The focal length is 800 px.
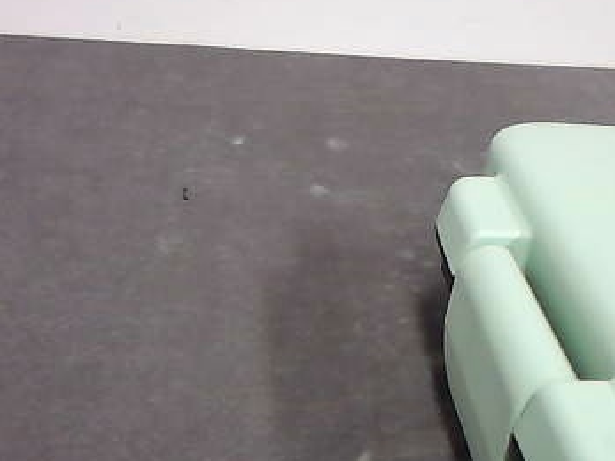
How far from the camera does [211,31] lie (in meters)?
0.701

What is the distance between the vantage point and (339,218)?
1.454 ft

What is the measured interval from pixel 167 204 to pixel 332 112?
0.181 meters

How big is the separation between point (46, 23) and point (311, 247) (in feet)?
1.279

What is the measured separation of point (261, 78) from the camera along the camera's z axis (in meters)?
0.640

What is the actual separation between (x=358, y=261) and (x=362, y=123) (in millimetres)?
189

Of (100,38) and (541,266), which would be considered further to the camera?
(100,38)

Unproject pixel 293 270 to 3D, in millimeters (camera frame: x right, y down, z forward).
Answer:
(-7, 20, 394)

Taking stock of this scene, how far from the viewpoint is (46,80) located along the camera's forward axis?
60.8 centimetres

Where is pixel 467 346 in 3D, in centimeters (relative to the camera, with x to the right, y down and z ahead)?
(5.3, 3.9, 26.3)

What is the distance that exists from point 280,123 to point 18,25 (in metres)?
0.265

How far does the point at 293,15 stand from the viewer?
0.698 m

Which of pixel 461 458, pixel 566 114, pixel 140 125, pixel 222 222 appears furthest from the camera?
pixel 566 114

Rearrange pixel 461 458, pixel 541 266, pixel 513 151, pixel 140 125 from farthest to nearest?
pixel 140 125 > pixel 513 151 > pixel 461 458 > pixel 541 266

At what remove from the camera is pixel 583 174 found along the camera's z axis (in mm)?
298

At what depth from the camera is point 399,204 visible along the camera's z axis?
0.462 m

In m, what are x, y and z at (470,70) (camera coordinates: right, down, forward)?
(0.139, -0.136, 0.690)

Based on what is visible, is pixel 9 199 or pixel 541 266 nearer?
pixel 541 266

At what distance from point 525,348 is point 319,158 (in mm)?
306

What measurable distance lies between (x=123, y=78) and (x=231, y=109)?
9.7 centimetres

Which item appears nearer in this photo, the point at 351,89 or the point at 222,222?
the point at 222,222

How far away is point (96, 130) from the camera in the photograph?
0.532 metres

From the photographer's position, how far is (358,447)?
0.289 m
